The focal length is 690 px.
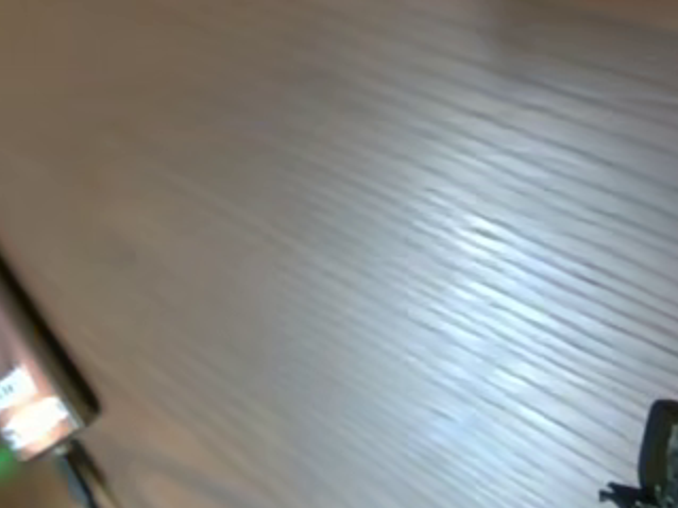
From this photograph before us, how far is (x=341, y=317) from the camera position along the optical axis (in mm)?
184

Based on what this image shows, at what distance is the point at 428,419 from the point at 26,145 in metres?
0.159

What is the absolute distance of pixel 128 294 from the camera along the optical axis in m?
0.228

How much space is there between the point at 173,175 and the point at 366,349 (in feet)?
0.242

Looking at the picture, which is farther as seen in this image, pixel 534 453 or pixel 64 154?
pixel 64 154

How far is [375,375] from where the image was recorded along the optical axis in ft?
0.611

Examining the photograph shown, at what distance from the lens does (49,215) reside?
0.234 m

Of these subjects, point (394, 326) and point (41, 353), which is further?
point (41, 353)

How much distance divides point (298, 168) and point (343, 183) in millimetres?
13

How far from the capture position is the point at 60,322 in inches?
10.16

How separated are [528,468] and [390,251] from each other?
6.2cm

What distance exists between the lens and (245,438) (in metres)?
0.226

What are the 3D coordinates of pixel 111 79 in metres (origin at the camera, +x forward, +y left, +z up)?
(0.193, 0.066, 0.051)

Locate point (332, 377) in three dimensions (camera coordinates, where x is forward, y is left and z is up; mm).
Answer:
(194, 2, -34)

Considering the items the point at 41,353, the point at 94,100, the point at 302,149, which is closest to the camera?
the point at 302,149

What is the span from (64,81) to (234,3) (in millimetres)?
73

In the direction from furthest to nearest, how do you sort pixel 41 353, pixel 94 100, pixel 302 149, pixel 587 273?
pixel 41 353
pixel 94 100
pixel 302 149
pixel 587 273

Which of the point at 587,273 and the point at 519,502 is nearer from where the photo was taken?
the point at 587,273

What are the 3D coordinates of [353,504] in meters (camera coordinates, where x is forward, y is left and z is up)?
(0.211, -0.004, -0.075)

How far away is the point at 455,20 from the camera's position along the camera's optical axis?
13.8cm

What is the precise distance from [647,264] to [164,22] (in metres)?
0.127

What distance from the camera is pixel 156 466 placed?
26.2 cm

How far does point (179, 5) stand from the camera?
0.170 m
